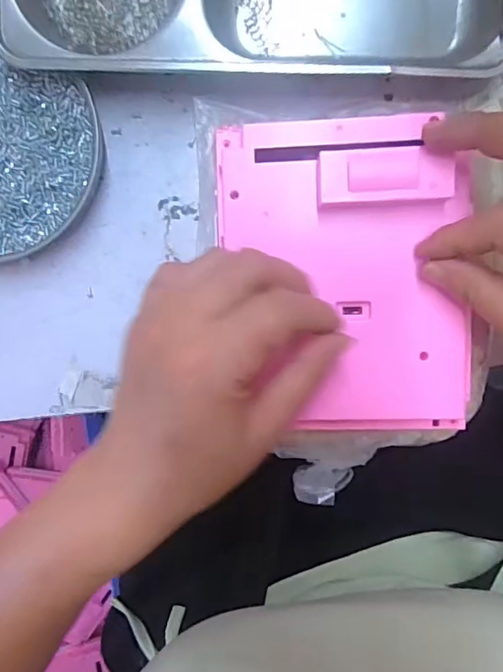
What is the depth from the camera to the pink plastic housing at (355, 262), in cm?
25.3
